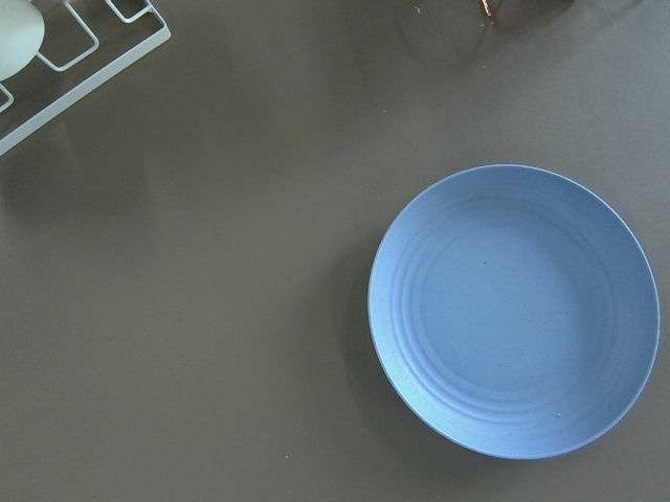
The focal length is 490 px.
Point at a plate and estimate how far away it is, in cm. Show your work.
Pixel: (513, 298)
Edge pixels: (514, 165), (514, 457)
Apparent size = 457 - 165 = 292 px
Physical size ≈ 22.5 cm
Distance from the camera = focal length · physical size / apparent size = 490 · 22.5 / 292 = 37.8 cm
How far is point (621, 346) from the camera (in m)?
0.381
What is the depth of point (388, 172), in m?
0.422
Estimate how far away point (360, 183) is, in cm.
42.0
